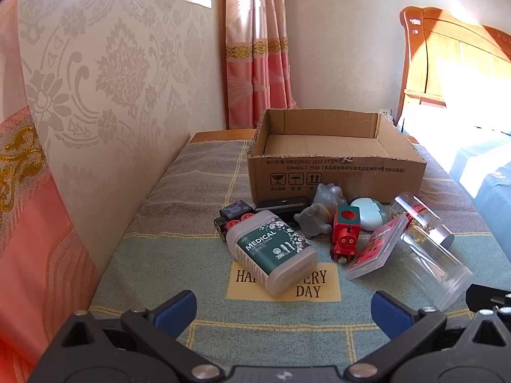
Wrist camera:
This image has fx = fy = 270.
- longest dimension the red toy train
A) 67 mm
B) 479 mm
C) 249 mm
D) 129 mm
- A) 67 mm
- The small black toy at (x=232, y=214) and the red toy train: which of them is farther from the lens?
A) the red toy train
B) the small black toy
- B) the small black toy
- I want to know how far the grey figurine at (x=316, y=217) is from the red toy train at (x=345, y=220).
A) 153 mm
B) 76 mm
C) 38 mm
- C) 38 mm
